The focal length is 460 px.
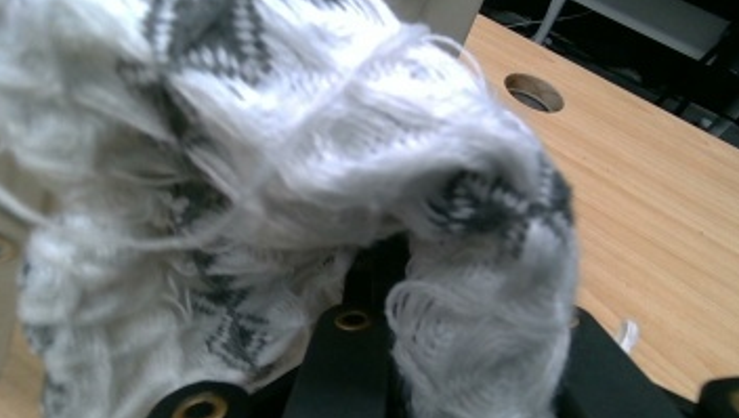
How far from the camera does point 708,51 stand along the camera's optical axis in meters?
1.46

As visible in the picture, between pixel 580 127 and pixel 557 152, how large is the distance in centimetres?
4.7

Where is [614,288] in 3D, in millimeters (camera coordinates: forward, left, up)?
(232, -128, -42)

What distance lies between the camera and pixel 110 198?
0.07m

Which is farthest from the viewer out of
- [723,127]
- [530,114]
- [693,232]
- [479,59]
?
[723,127]

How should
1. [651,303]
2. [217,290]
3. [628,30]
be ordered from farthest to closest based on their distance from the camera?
1. [628,30]
2. [651,303]
3. [217,290]

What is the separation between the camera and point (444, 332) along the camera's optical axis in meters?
0.06

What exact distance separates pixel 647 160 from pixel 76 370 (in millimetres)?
354

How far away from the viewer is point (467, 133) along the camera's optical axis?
53mm

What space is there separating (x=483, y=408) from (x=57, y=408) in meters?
0.07

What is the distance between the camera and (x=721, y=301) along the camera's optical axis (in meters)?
0.24

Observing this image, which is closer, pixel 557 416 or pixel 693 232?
pixel 557 416

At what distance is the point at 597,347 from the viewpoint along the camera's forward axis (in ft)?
0.22

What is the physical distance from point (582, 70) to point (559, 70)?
0.03 meters

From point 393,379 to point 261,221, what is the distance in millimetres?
30

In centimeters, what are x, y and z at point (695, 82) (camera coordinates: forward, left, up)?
(143.0, -106.6, 41.2)

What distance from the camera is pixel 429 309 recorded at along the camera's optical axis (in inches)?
2.40

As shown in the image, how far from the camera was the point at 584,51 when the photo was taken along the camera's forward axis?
6.294ft

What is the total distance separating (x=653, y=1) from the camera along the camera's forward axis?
1.52m

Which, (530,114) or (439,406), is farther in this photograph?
(530,114)

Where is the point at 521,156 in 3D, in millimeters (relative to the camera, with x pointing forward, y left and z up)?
(52, -18, 6)

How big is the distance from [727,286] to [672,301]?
47 mm
